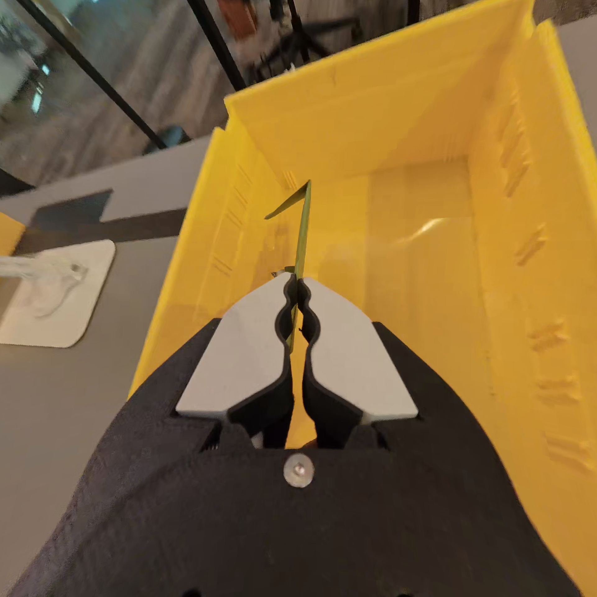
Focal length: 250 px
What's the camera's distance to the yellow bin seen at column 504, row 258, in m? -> about 0.16 m
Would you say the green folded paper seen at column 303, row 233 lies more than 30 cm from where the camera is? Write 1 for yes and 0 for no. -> 0
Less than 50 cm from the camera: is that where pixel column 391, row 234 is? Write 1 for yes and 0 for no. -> 1
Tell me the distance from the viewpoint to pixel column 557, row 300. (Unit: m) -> about 0.11 m
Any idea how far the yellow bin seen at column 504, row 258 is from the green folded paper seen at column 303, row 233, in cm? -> about 13 cm
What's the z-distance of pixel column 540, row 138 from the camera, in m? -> about 0.12 m
